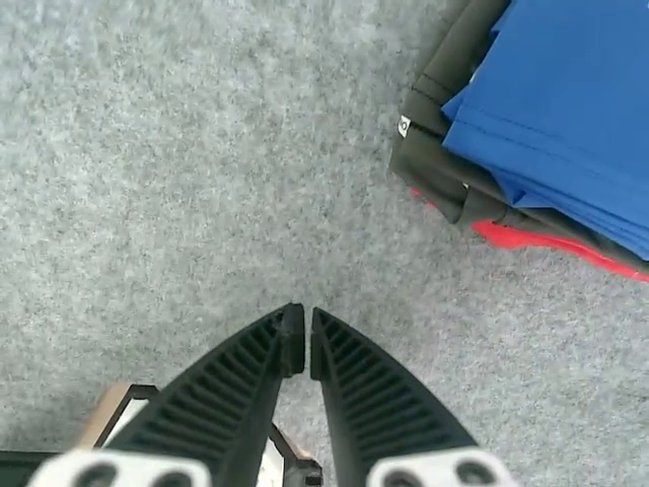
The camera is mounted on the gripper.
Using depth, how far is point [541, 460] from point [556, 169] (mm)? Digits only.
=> 207
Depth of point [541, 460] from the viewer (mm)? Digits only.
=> 287
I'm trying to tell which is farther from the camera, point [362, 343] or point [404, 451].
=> point [362, 343]
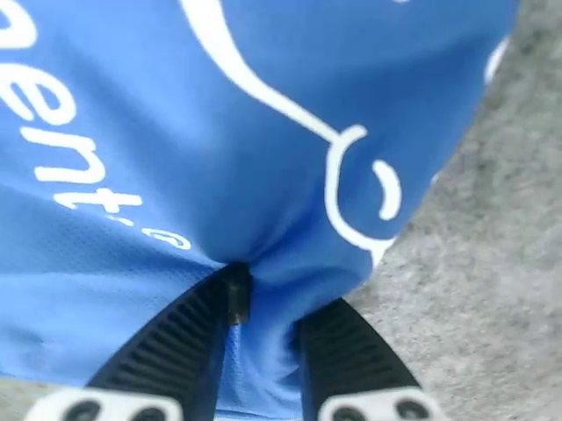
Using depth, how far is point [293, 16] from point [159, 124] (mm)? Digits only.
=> 38
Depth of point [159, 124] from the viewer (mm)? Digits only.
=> 89
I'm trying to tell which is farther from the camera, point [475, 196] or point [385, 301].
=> point [385, 301]
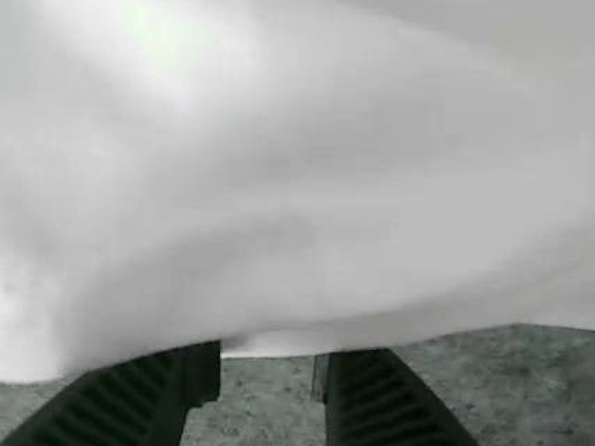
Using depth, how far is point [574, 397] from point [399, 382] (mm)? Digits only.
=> 79
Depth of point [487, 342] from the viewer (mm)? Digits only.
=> 154
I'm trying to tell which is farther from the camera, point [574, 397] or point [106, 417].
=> point [574, 397]
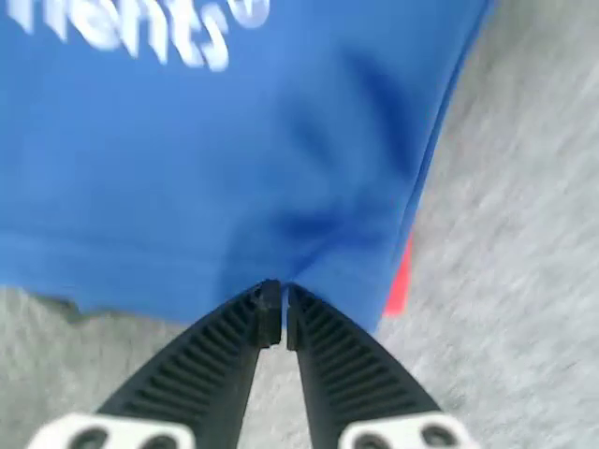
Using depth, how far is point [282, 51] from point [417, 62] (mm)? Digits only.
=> 40
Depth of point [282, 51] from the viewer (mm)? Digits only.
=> 125
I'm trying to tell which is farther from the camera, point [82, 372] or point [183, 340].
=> point [82, 372]
